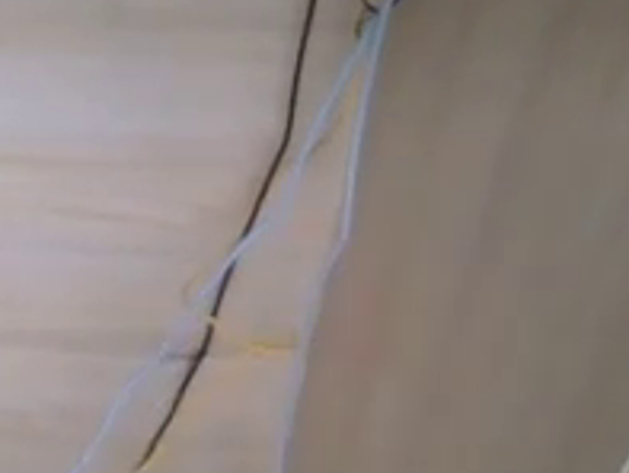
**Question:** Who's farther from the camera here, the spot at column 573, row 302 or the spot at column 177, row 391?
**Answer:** the spot at column 177, row 391

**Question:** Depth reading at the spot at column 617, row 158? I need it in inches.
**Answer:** 19.5 in

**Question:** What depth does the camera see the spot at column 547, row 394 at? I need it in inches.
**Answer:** 21.3 in

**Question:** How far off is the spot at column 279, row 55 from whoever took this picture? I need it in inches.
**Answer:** 33.0 in

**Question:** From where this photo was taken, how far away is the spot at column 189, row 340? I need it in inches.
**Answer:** 40.0 in

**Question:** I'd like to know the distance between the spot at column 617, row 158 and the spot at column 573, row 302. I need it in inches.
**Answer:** 2.8 in

